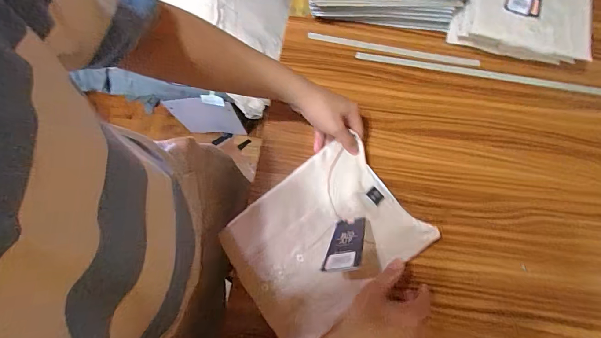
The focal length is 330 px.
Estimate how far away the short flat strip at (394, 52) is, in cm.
62.5
